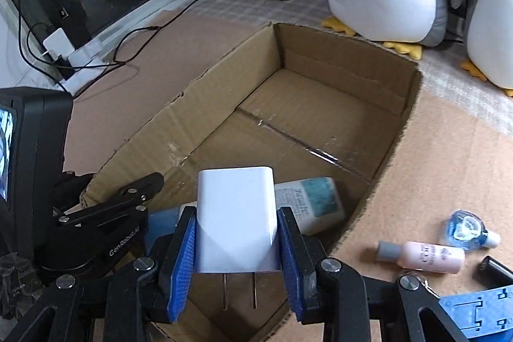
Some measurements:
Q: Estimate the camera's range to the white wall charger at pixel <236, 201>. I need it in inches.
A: 4.4in
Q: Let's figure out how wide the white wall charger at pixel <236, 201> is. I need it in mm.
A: 32mm
